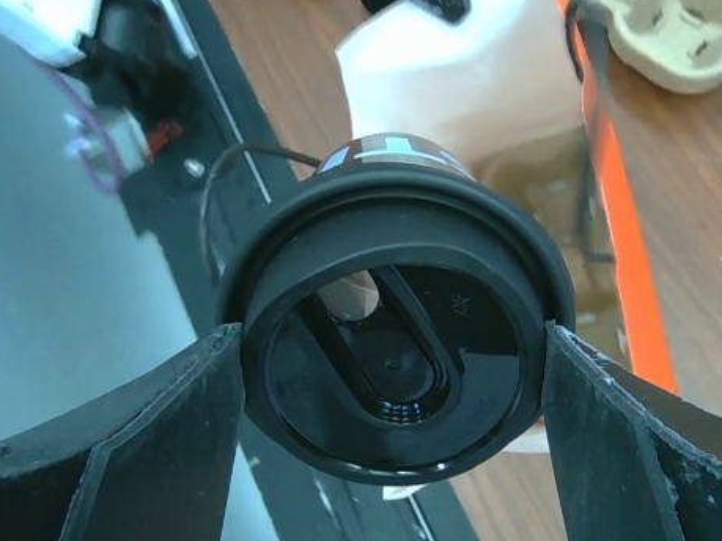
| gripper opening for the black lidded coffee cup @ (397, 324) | 8 centimeters |
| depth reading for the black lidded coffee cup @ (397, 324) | 15 centimeters |
